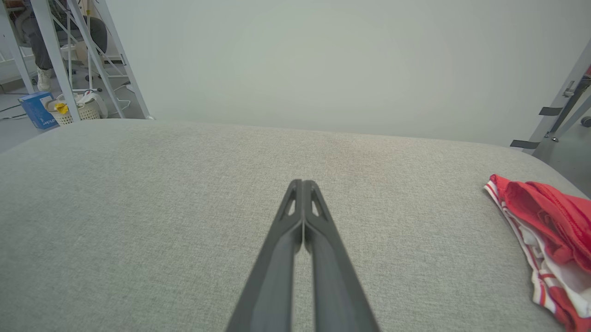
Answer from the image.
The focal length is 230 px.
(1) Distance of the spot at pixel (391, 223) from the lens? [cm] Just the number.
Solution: 24.8
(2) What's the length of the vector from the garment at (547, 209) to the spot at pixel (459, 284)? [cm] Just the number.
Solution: 12.4
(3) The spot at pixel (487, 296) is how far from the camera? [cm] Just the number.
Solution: 18.7
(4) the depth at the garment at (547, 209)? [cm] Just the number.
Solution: 21.4
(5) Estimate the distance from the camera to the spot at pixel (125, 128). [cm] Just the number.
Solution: 45.4
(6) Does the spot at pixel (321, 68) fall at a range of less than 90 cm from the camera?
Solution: yes
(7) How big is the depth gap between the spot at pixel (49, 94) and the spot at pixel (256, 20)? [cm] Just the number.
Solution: 73.4
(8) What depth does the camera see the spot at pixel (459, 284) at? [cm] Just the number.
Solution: 19.6
